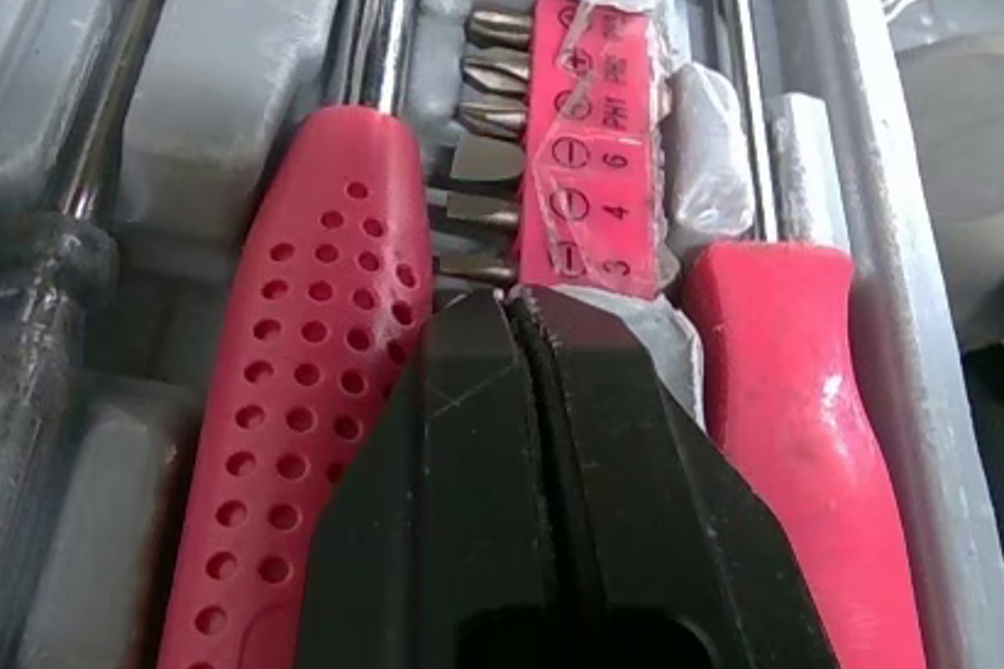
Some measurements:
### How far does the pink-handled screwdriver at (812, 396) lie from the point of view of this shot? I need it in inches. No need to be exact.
It's 4 in away.

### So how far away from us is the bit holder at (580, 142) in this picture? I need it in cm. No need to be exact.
12 cm from the camera.

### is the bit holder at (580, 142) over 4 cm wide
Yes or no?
no

